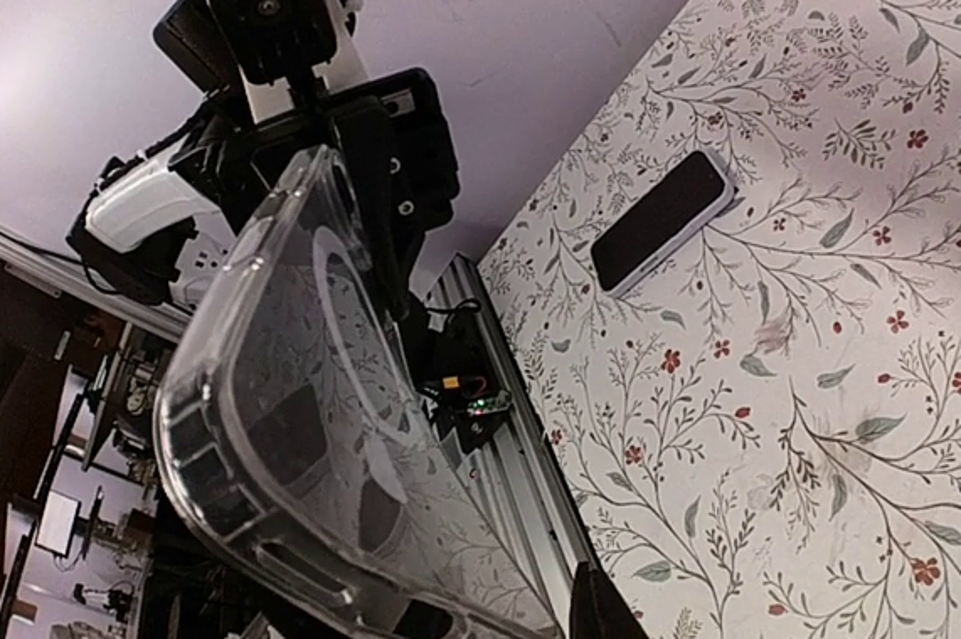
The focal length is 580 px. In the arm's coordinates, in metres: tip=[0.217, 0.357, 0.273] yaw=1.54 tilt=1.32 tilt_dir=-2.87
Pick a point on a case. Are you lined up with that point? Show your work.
Case: pixel (303, 463)
Going straight down, the gripper lands at: (899, 617)
Error right in the picture ≈ 0.018 m (measured parallel to the ground, though from here the point appears left of the landing spot)
Error up in the picture ≈ 0.005 m
Picture right, in the arm's axes = (cos(yaw), sin(yaw)) = (cos(1.54), sin(1.54)) = (0.031, 1.000)
Picture up, in the arm's axes = (-sin(yaw), cos(yaw)) = (-1.000, 0.031)
Move = error right · picture right + error up · picture up = 0.018 · (0.031, 1.000) + 0.005 · (-1.000, 0.031) = (-0.004, 0.018) m
New position = tip + move = (0.217, 0.357) + (-0.004, 0.018) = (0.213, 0.375) m
Distance to move = √((-0.004)² + 0.018²) = 0.018 m
Lined up (within 0.02 m)? 0.018 < 0.02, so yes
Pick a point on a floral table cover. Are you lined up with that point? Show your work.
Floral table cover: pixel (793, 429)
Going straight down, the gripper lands at: (899, 617)
Error right in the picture ≈ -0.029 m
Error up in the picture ≈ 0.132 m
Picture right, in the arm's axes = (cos(yaw), sin(yaw)) = (cos(1.54), sin(1.54)) = (0.031, 1.000)
Picture up, in the arm's axes = (-sin(yaw), cos(yaw)) = (-1.000, 0.031)
Move = error right · picture right + error up · picture up = -0.029 · (0.031, 1.000) + 0.132 · (-1.000, 0.031) = (-0.133, -0.025) m
New position = tip + move = (0.217, 0.357) + (-0.133, -0.025) = (0.084, 0.332) m
Distance to move = √((-0.133)² + (-0.025)²) = 0.135 m
Lined up (within 0.02 m)? 0.135 ≥ 0.02, so no
